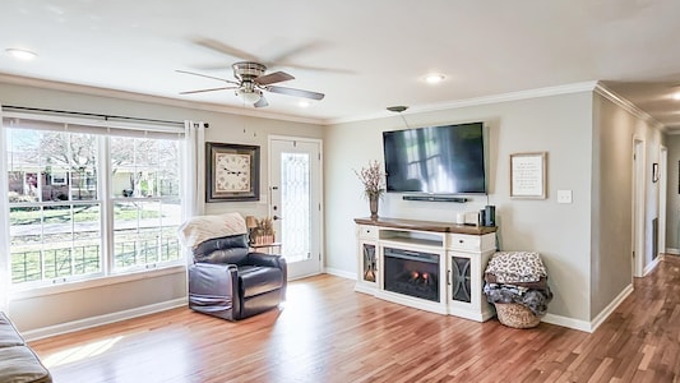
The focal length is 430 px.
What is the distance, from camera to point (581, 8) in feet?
7.16

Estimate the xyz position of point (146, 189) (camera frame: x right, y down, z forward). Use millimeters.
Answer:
(-2108, -22, 4794)

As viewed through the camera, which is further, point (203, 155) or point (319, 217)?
point (319, 217)

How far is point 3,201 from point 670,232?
9.85 meters

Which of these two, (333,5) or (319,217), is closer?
(333,5)

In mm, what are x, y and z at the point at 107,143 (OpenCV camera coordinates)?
(-2347, -486, 4463)

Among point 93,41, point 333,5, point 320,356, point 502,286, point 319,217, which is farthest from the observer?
point 319,217

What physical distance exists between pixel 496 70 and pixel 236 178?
336cm

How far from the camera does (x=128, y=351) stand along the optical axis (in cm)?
369

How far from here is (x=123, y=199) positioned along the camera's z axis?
4613mm

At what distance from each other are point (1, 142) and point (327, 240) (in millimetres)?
4062

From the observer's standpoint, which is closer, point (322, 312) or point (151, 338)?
point (151, 338)

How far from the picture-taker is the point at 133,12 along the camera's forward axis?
92.1 inches

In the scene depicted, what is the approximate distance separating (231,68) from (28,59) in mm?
1466

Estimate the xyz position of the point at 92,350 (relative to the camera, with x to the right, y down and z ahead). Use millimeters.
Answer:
(-2075, 1333, 3733)

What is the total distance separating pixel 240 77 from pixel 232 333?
232 centimetres

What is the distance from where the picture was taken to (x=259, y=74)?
10.9 ft

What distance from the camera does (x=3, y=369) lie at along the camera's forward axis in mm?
2179

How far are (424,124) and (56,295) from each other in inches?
167

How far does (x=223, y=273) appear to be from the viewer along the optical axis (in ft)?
14.6

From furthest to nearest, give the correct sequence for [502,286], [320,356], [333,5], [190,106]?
[190,106] → [502,286] → [320,356] → [333,5]

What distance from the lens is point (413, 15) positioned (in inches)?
92.3

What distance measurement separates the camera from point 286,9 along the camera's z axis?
2270 millimetres
